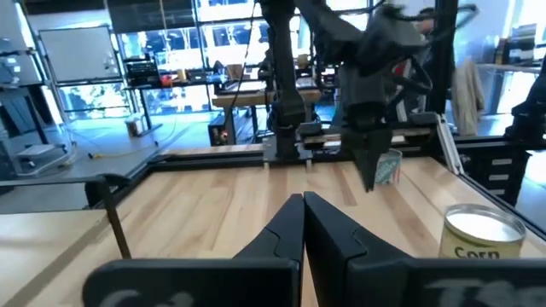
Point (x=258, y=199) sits 559 millimetres from the camera.
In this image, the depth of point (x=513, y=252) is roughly 257 millimetres.
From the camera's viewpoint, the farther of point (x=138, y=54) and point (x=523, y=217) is point (x=138, y=54).
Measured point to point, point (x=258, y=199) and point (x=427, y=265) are 532 millimetres apart.
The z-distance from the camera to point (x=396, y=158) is 561 millimetres.
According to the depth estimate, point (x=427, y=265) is 35 millimetres from the camera.
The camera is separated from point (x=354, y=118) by 367 millimetres.
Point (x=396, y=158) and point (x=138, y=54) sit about 3995 millimetres from each other.
